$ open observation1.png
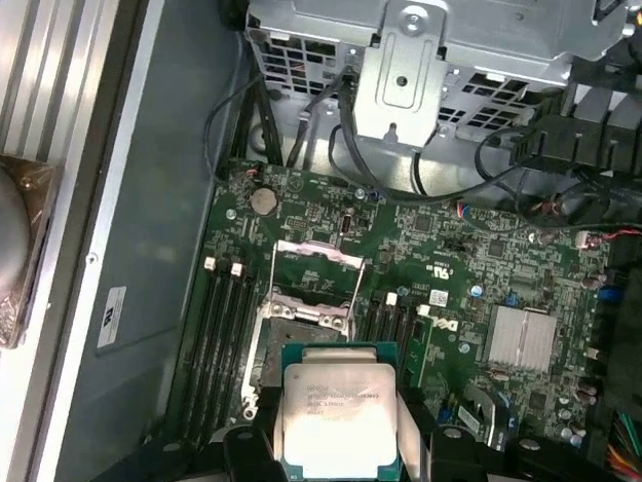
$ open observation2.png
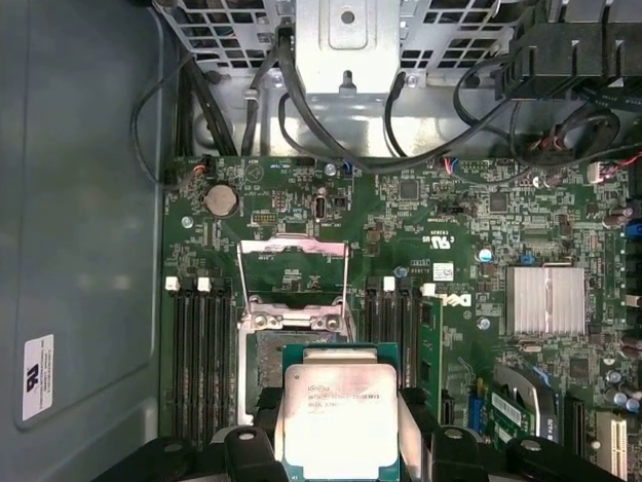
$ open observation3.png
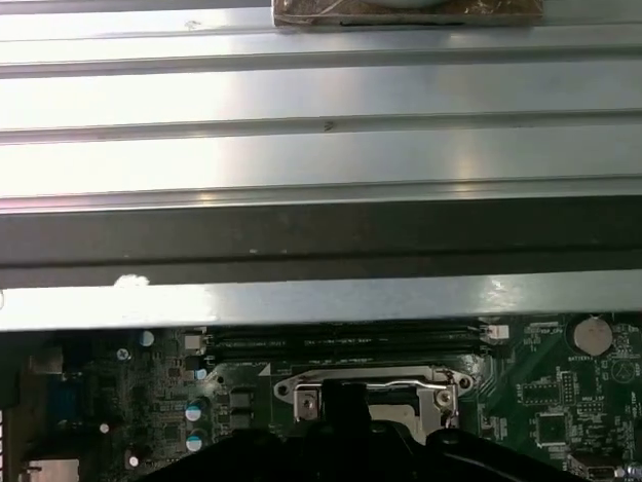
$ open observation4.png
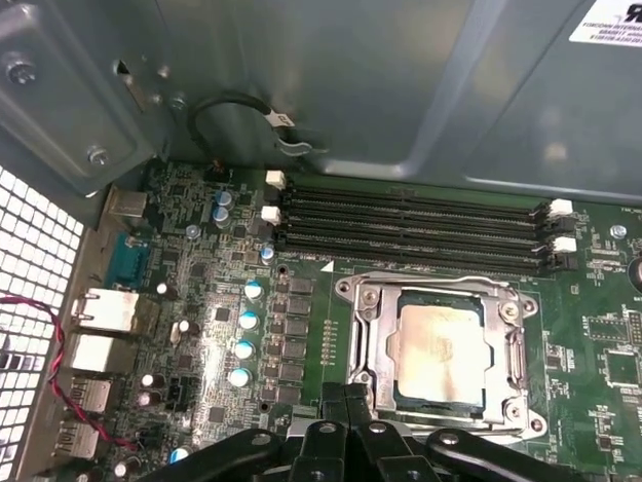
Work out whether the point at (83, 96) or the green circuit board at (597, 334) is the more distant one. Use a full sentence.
Comparing how far the point at (83, 96) and the green circuit board at (597, 334) are from the camera, the farther is the green circuit board at (597, 334).

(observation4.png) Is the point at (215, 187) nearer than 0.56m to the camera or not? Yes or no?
yes

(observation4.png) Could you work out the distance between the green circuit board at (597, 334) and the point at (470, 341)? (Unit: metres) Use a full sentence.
The straight-line distance between the green circuit board at (597, 334) and the point at (470, 341) is 0.068m.

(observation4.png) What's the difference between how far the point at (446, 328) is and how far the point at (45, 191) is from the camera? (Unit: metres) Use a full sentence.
The additional distance from the camera to the point at (446, 328), beyond the point at (45, 191), is 0.045m.

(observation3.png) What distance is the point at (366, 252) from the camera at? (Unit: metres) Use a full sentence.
The image puts the point at (366, 252) at a depth of 0.064m.

